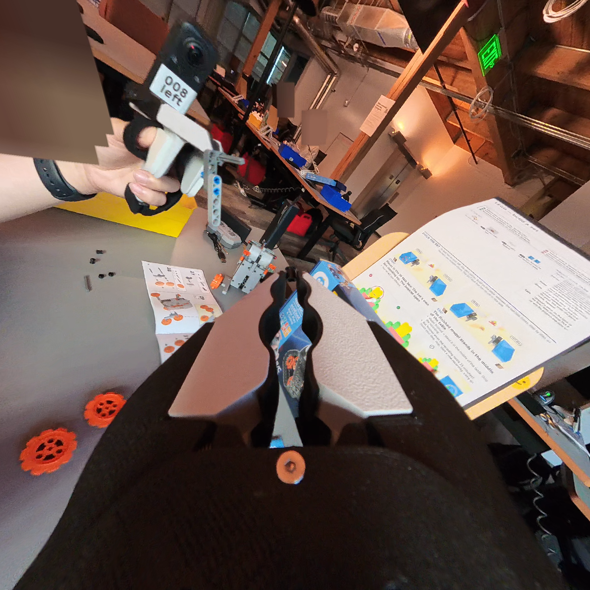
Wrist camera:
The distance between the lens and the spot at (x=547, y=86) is 360.2 cm.
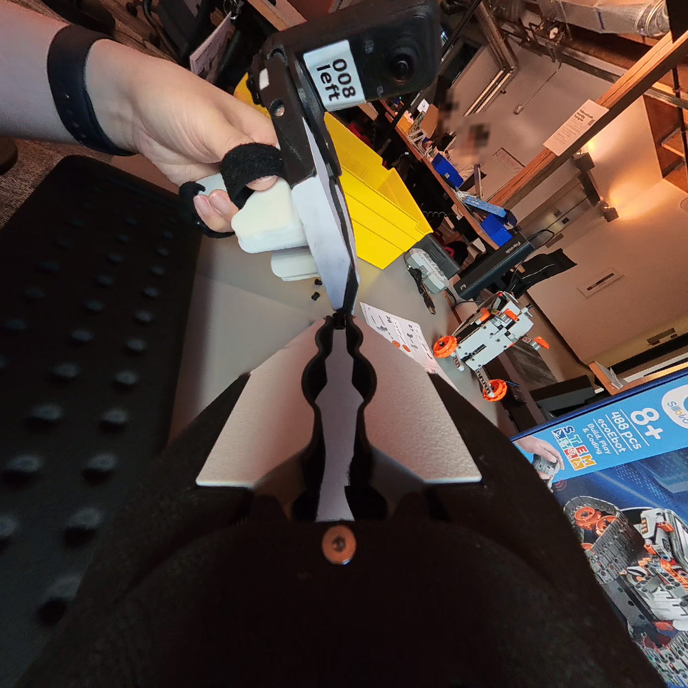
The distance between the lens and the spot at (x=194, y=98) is 16.1 cm.
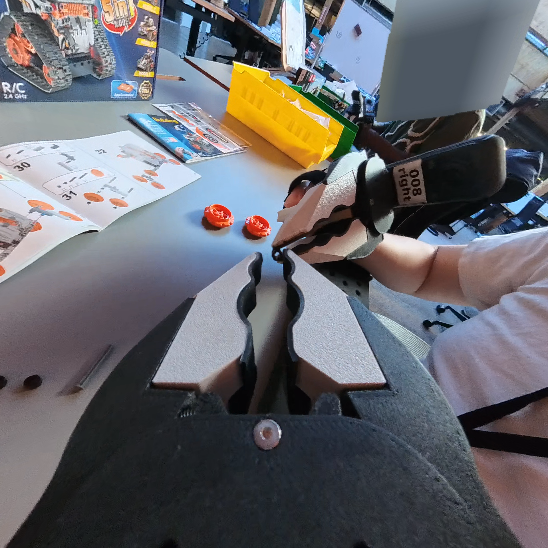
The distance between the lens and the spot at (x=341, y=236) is 18.8 cm.
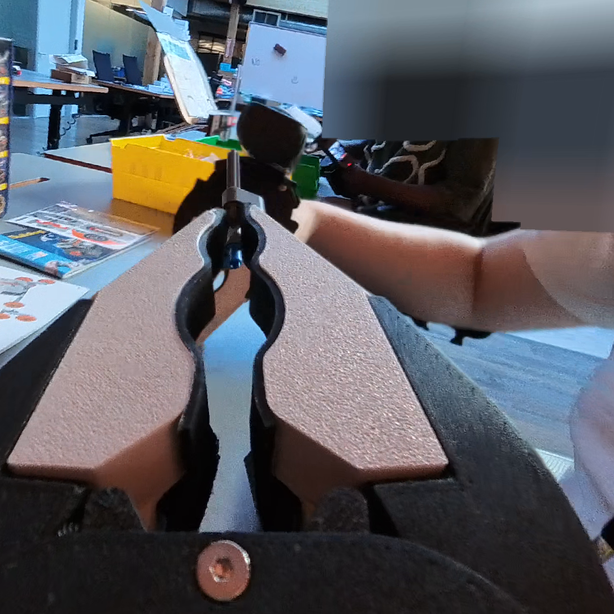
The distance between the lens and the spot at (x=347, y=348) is 8.7 cm.
